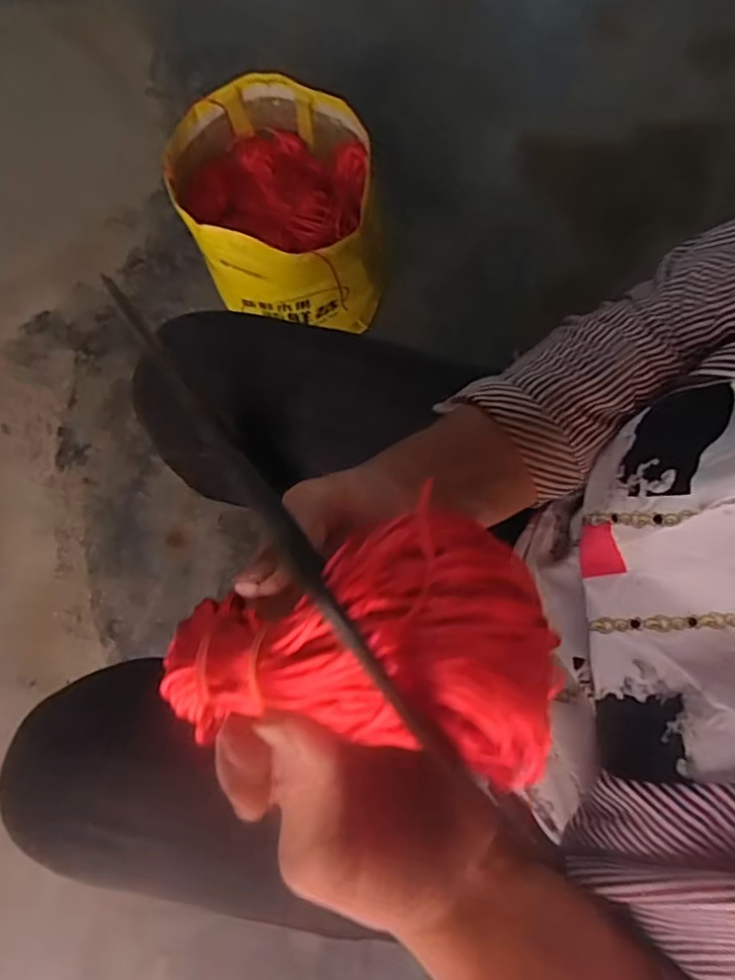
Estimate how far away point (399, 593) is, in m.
0.189
